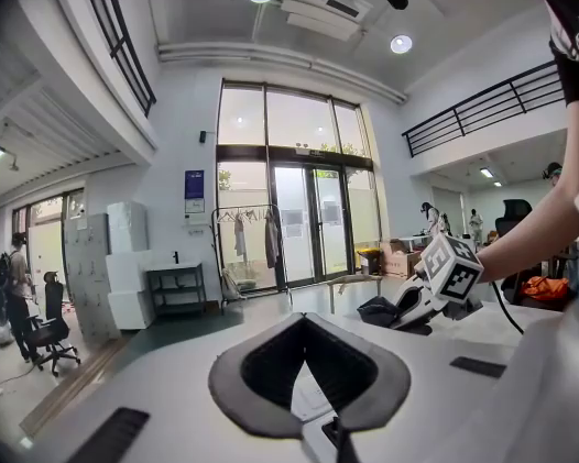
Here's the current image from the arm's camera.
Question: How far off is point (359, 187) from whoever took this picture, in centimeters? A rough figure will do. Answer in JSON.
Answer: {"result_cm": 344}

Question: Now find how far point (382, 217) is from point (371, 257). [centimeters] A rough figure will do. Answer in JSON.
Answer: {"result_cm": 103}

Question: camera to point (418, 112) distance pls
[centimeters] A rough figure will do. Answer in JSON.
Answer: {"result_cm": 307}

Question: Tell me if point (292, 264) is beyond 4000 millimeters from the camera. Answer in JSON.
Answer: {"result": false}

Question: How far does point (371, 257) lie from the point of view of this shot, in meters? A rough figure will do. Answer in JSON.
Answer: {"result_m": 3.10}

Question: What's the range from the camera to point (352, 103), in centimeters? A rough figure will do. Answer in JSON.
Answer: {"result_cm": 351}

